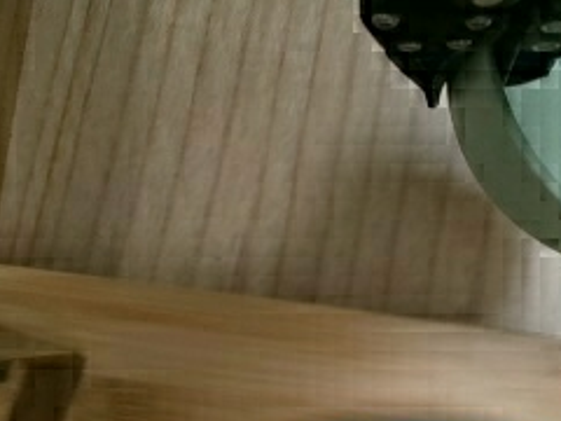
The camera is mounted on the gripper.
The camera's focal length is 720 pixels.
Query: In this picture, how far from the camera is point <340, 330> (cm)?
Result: 26.3 cm
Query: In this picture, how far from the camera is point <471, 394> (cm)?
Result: 25.3 cm
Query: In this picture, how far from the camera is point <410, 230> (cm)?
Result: 36.4 cm
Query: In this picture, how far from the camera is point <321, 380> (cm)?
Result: 26.1 cm
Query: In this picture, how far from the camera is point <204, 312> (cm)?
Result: 27.0 cm
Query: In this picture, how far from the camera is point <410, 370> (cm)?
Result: 25.7 cm
